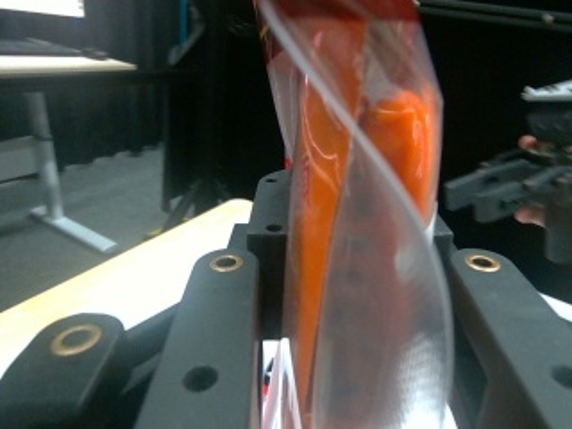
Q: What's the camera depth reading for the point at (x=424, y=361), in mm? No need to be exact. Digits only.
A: 67
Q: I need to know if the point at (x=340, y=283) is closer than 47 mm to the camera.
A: nope
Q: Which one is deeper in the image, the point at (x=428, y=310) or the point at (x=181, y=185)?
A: point at (x=181, y=185)
